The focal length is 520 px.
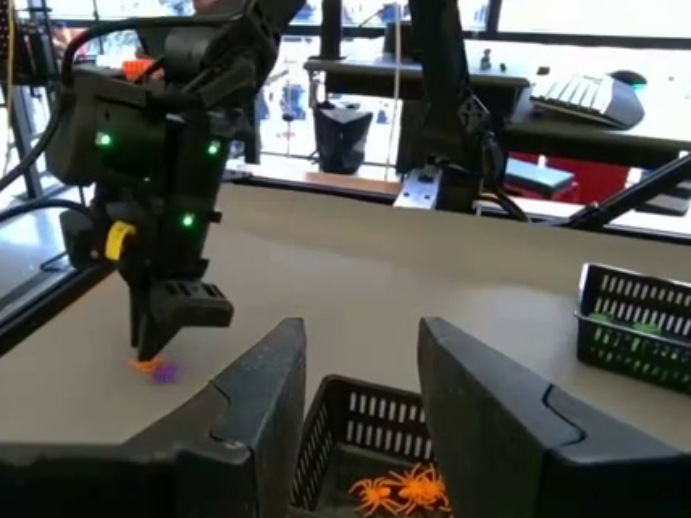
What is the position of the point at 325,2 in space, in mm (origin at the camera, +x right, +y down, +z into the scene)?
(-45, -549, 1108)

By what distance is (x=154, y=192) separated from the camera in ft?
1.193

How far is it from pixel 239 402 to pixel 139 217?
1.095 feet

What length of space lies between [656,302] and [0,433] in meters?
0.598

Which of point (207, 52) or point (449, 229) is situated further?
point (449, 229)

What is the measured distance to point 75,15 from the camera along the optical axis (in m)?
3.152

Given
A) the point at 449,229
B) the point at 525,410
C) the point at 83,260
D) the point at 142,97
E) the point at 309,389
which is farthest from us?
the point at 449,229

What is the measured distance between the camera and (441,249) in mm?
678

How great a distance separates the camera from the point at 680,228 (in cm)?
72.6

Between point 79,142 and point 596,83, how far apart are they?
1.198 metres

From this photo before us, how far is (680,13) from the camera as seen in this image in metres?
2.910

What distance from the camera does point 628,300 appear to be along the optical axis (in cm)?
54.8

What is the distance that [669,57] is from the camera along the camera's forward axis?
9.827 ft

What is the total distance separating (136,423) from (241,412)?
0.383 m

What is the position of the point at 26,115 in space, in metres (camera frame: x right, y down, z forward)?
(-1.662, -0.749, 2.562)

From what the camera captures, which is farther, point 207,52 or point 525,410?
point 207,52

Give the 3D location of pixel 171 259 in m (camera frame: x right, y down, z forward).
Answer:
(-0.132, 0.000, 0.386)

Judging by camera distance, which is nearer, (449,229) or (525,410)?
(525,410)

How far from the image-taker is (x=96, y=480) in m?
0.035

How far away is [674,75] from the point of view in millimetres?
3020

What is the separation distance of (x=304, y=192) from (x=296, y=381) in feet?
2.424

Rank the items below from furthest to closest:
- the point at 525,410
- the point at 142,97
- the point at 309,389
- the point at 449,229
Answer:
the point at 449,229 > the point at 309,389 > the point at 142,97 > the point at 525,410

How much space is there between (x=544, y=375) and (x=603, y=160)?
0.669m
